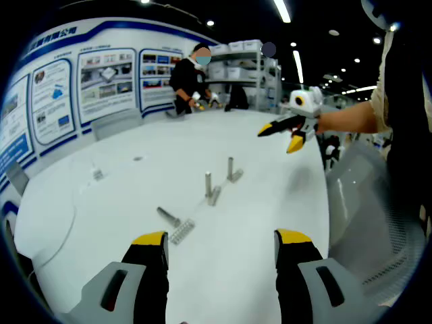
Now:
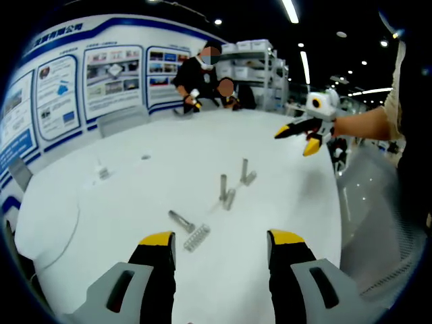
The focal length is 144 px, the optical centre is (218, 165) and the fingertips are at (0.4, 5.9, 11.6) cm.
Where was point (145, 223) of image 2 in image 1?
[136, 220]
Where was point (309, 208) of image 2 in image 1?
[297, 203]
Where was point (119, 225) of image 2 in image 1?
[113, 223]
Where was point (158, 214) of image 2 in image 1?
[148, 212]
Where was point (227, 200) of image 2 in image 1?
[212, 197]
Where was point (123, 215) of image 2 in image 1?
[116, 214]
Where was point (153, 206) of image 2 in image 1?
[143, 204]
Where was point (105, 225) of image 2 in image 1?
[100, 223]
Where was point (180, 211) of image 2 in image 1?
[168, 208]
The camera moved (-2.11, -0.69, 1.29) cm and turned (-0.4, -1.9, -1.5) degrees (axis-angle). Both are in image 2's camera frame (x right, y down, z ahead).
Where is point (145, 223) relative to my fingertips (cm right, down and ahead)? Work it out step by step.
In image 1: (136, 220)
Lens distortion: too large to triangulate
Estimated depth ≈ 22.6 cm
Right of the camera ≈ -13.5 cm
Down from the camera ≈ 10.7 cm
Offset = (right, down, depth) - fingertips = (-13.5, 10.7, 22.6) - (0.4, 5.9, 11.6) = (-13.9, 4.8, 11.0) cm
Between the fingers? no
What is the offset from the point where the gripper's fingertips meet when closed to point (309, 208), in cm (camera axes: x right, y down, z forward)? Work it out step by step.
In image 1: (297, 203)
Lens distortion: too large to triangulate
Estimated depth ≈ 25.8 cm
Right of the camera ≈ 20.0 cm
Down from the camera ≈ 9.5 cm
Offset = (right, down, depth) - fingertips = (20.0, 9.5, 25.8) - (0.4, 5.9, 11.6) = (19.6, 3.6, 14.2) cm
Between the fingers? no
